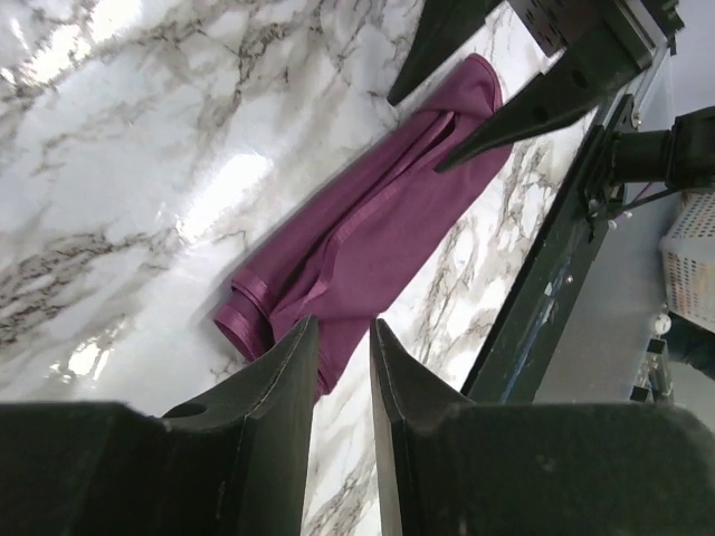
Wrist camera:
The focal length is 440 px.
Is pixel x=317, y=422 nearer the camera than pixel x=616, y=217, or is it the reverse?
Pixel x=317, y=422
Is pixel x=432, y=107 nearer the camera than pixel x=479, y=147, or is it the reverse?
Pixel x=479, y=147
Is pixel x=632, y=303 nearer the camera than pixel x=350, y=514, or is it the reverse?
Pixel x=350, y=514
